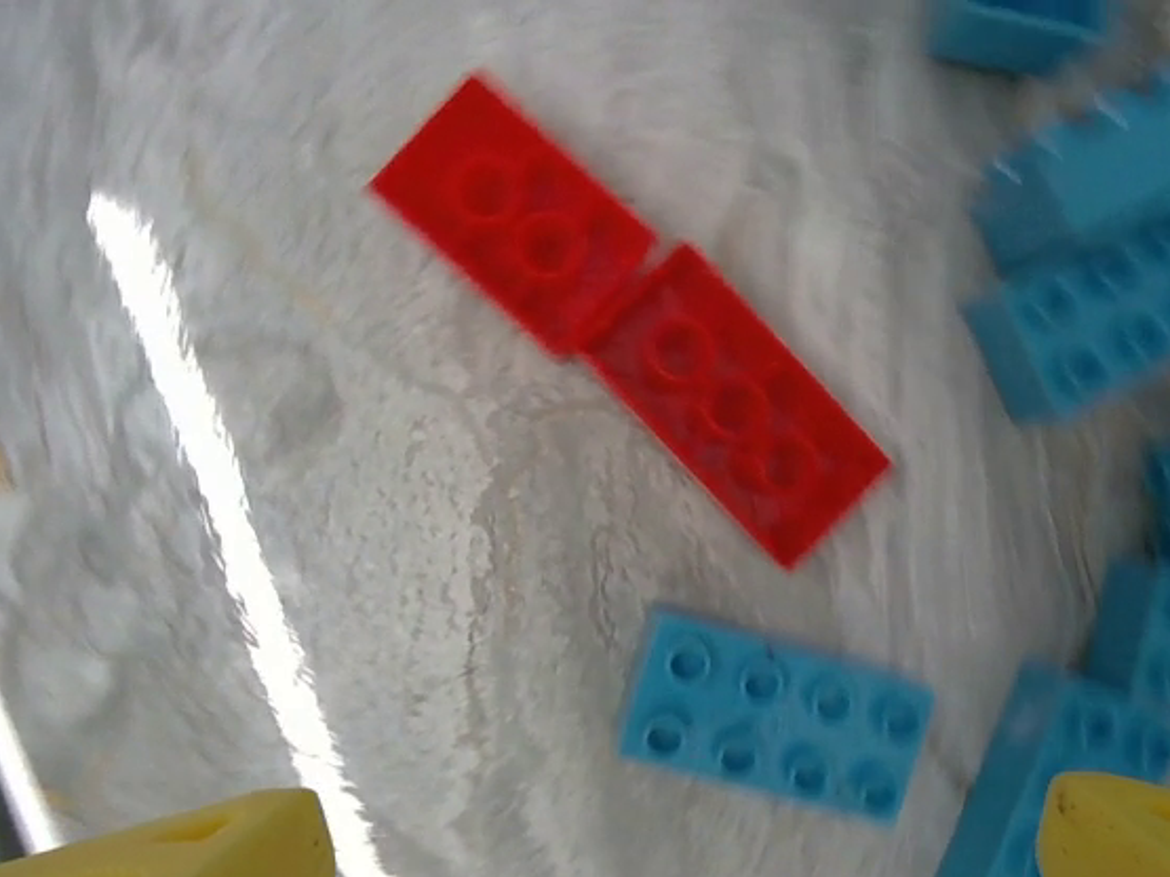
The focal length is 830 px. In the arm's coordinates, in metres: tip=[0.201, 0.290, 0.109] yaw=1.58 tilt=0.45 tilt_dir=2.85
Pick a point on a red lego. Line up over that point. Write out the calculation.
Red lego: pixel (483, 184)
Going straight down, the gripper lands at: (629, 674)
Offset right in the picture ≈ -0.026 m
Offset up in the picture ≈ 0.098 m
Picture right, in the arm's axes = (cos(yaw), sin(yaw)) = (cos(1.58), sin(1.58)) = (-0.009, 1.000)
Picture up, in the arm's axes = (-sin(yaw), cos(yaw)) = (-1.000, -0.009)
Move = offset right × picture right + offset up × picture up = -0.026 × (-0.009, 1.000) + 0.098 × (-1.000, -0.009) = (-0.098, -0.027) m
Target = tip + move = (0.201, 0.290) + (-0.098, -0.027) = (0.103, 0.263) m
Distance to move = √((-0.098)² + (-0.027)²) = 0.102 m
Lined up to begin with (within 0.02 m)? 0.102 ≥ 0.02, so no
